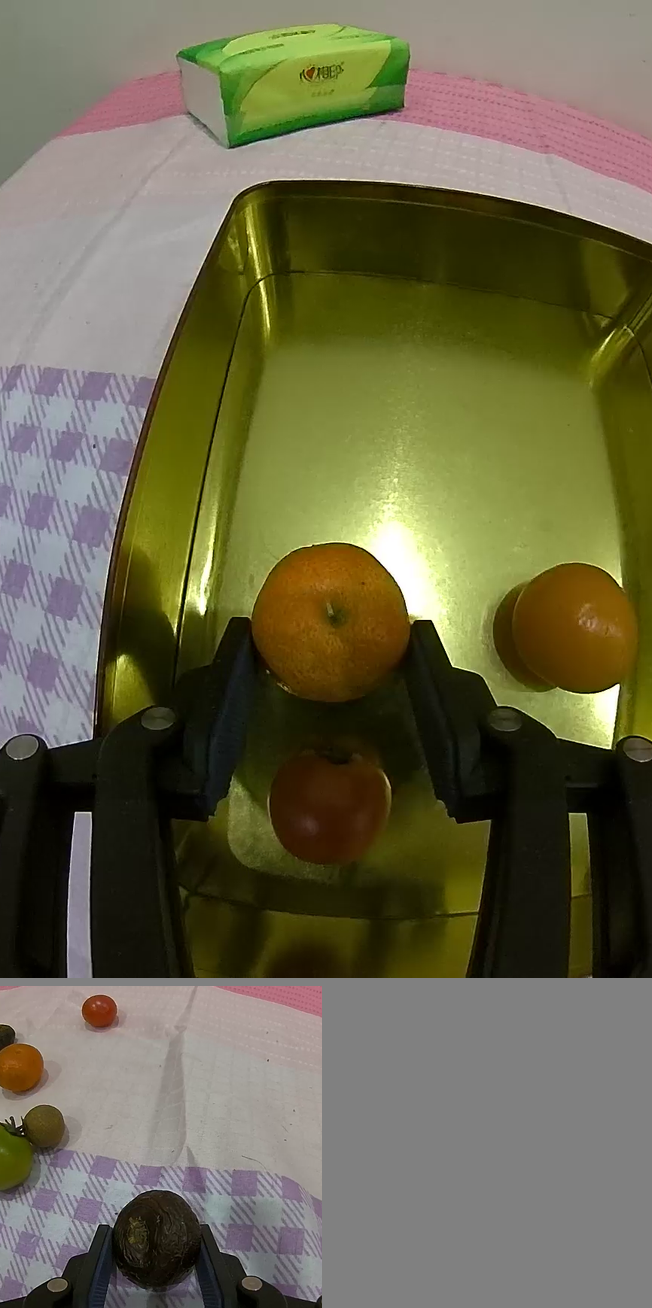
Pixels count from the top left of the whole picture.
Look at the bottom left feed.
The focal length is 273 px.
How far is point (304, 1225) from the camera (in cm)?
11.4
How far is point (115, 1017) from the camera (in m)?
0.227
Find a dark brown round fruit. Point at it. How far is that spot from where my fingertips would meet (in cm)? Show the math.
Where the fingertips would meet: at (154, 1237), depth: about 12.9 cm
Dark brown round fruit: at (156, 1239), depth: about 10.1 cm
Ahead = object depth - fingertip depth = 10.1 - 12.9 = -2.8 cm
Right of the fingertips: about 0.0 cm
Down from the fingertips: about -0.7 cm
Total distance = sqrt(ahead^2 + right^2 + down^2) = sqrt((-2.8)^2 + 0.0^2 + (-0.7)^2) = 2.9 cm
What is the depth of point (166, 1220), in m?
0.104
